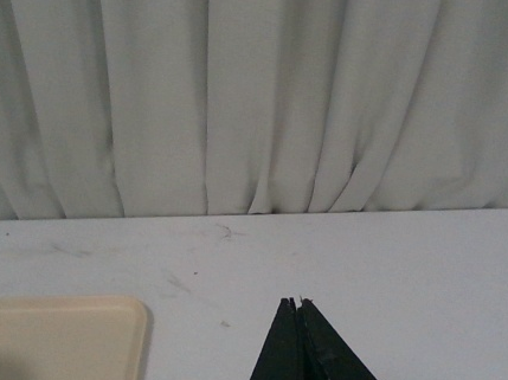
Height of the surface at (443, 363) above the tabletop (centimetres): 0
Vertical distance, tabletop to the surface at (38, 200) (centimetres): 3
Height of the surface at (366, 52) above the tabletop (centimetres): 21
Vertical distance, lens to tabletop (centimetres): 33
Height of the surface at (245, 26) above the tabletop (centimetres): 23
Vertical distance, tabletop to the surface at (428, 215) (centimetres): 0
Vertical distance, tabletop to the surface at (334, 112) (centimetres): 15
